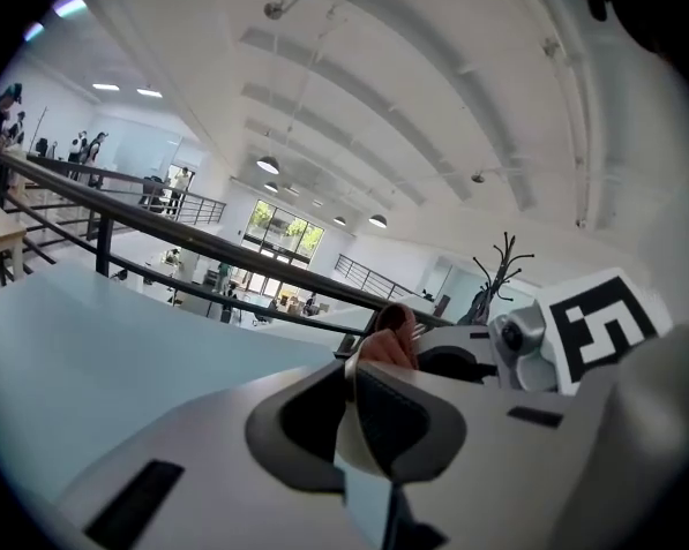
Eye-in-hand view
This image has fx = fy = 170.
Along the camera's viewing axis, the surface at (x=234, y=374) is 39 cm out.
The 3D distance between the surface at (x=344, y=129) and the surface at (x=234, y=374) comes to 451 cm.
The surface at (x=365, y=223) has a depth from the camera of 695 cm.
